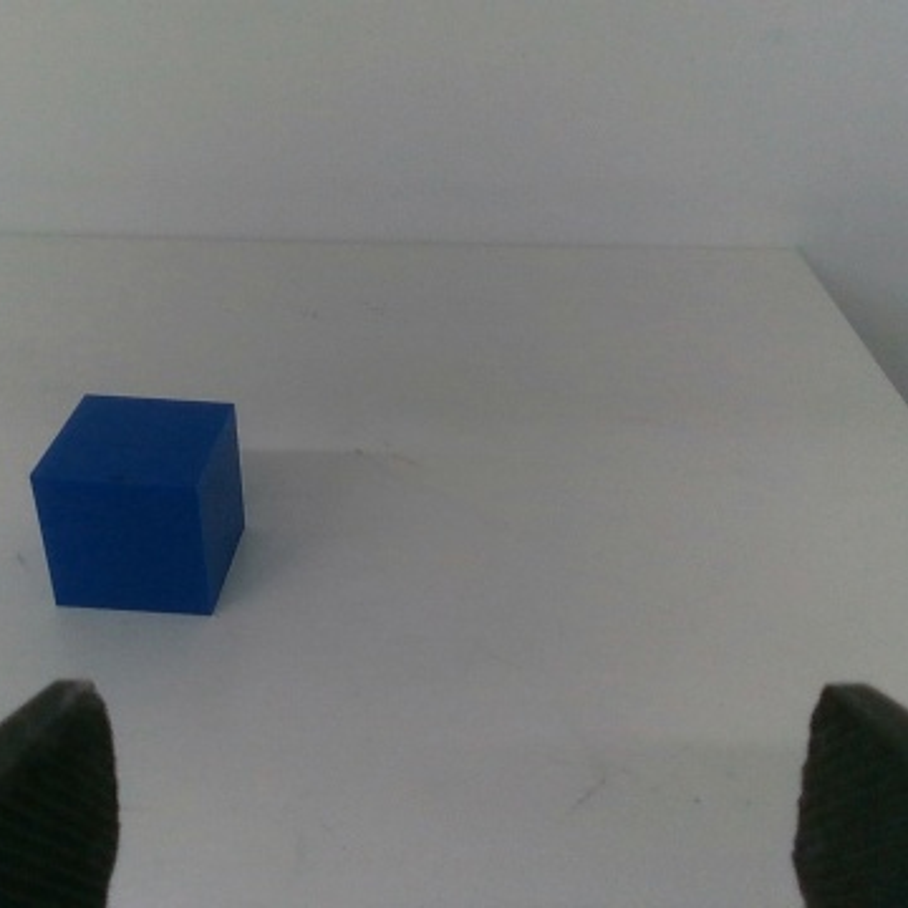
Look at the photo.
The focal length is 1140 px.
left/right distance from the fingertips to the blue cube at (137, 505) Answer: Left by 0.085 meters.
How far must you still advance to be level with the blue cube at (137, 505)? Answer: 0.210 meters.
